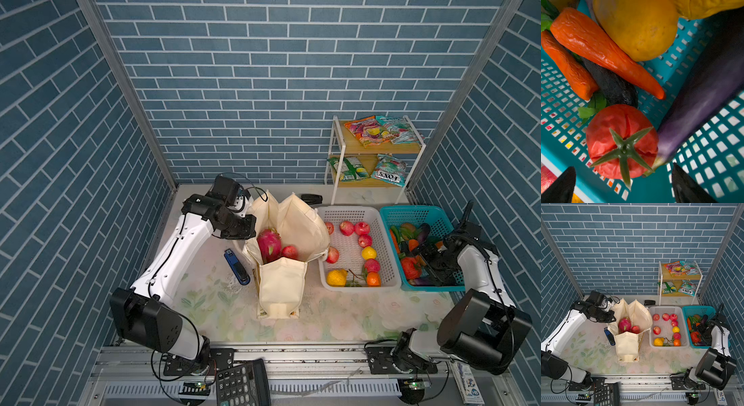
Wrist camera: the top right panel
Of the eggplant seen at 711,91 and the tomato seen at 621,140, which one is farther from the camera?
The eggplant is farther.
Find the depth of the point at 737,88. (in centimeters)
Around 11.9 cm.
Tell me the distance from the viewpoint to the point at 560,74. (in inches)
The point at 560,74 sits about 6.9 in away.
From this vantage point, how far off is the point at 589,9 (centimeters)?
Looks like 13.3 cm.
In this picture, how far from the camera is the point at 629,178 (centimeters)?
About 9.4 cm.
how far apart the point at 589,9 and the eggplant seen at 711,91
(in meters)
0.159 m or so.
